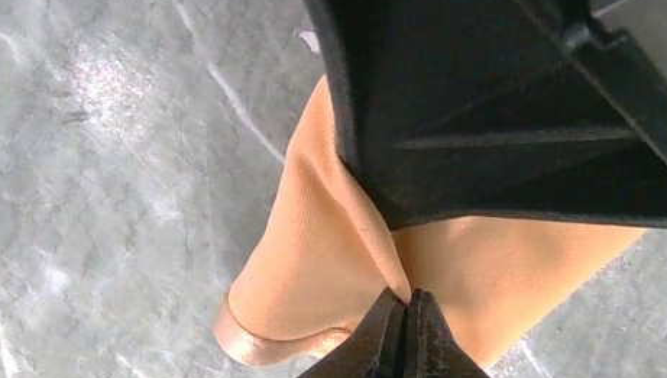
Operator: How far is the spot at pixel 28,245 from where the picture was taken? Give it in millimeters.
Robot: 174 mm
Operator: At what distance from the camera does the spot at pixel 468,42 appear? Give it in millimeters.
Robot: 85 mm
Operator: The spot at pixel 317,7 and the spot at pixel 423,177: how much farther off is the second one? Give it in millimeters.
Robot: 41 mm
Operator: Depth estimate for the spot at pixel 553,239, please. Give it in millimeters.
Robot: 139 mm
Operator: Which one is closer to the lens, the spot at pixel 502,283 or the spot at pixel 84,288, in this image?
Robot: the spot at pixel 502,283
